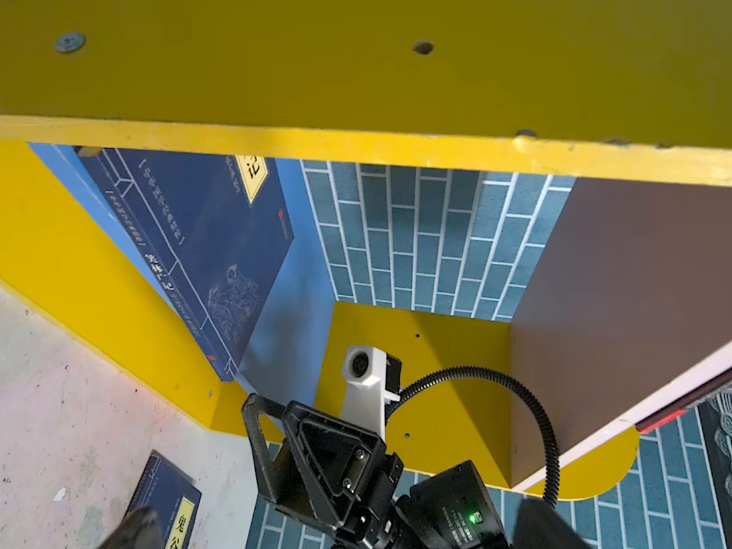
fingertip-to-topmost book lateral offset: left: 8.0 centimetres
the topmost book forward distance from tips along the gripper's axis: 18.0 centimetres
